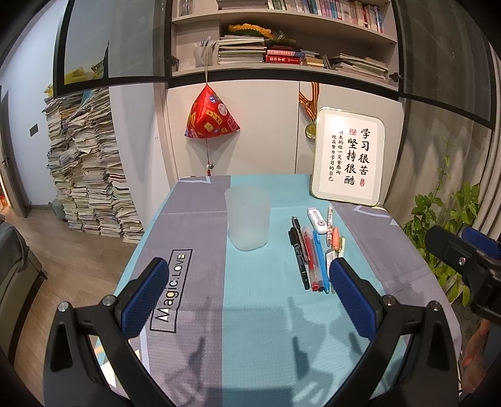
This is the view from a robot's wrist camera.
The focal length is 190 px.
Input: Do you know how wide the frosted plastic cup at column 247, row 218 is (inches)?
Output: Best guess: 2.7 inches.
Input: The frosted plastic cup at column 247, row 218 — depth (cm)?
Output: The frosted plastic cup at column 247, row 218 sits about 29.4 centimetres away.
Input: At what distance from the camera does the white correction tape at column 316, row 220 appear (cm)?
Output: Around 37.7 centimetres.
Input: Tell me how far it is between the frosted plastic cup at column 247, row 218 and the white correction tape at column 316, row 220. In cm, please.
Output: Best guess: 16.3 centimetres.
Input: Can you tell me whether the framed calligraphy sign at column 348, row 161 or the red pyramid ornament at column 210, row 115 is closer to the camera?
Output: The framed calligraphy sign is nearer the lens.
